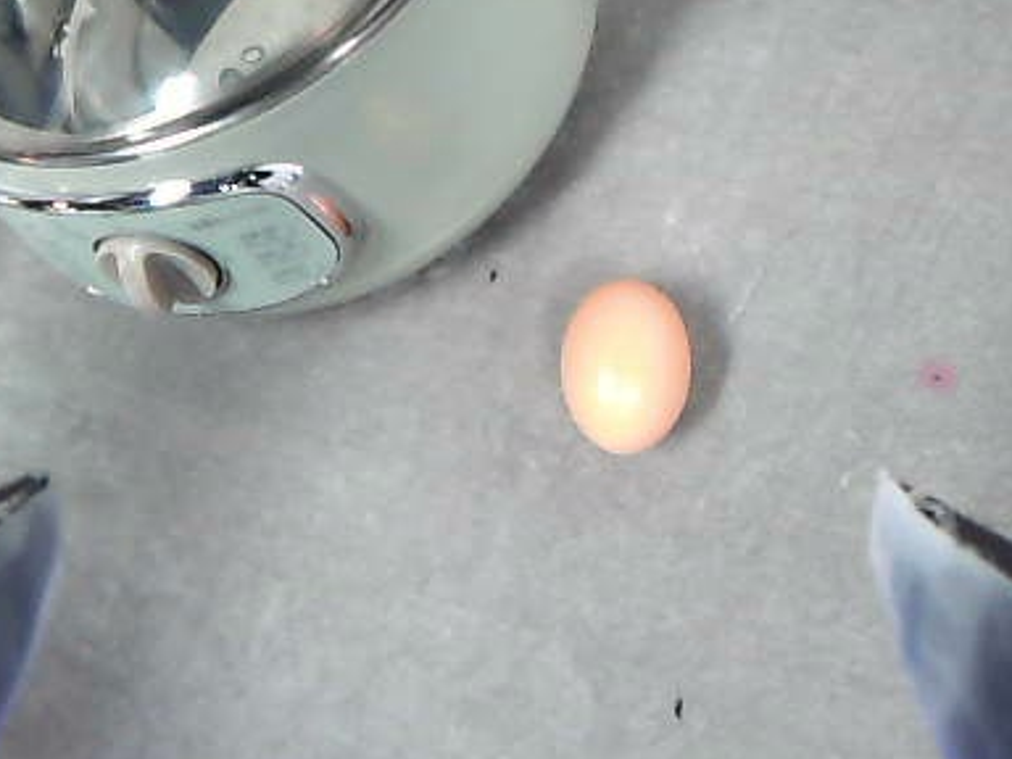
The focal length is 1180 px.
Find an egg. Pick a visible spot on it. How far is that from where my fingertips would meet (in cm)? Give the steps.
Where the fingertips would meet: pixel (491, 507), depth ≈ 13.4 cm
Egg: pixel (625, 362), depth ≈ 37.7 cm
Ahead = object depth - fingertip depth = 37.7 - 13.4 = 24.3 cm
Right of the fingertips ≈ 4.2 cm
Down from the fingertips ≈ 0.1 cm
Distance = √(ahead² + right² + down²) = √(24.3² + 4.2² + 0.1²) = 24.7 cm
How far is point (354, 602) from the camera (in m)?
0.409
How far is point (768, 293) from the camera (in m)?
0.414
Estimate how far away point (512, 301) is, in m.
0.441
